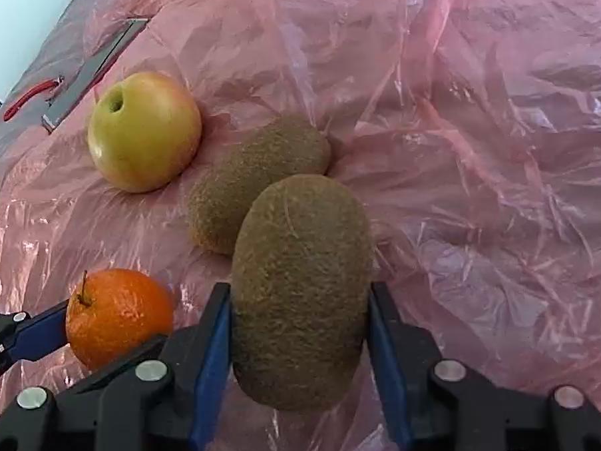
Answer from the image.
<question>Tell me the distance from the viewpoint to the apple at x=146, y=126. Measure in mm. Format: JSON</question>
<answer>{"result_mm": 209}</answer>
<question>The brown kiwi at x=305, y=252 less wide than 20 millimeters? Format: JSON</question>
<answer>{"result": false}</answer>
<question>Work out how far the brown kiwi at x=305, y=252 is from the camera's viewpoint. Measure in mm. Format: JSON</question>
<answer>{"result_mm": 105}</answer>
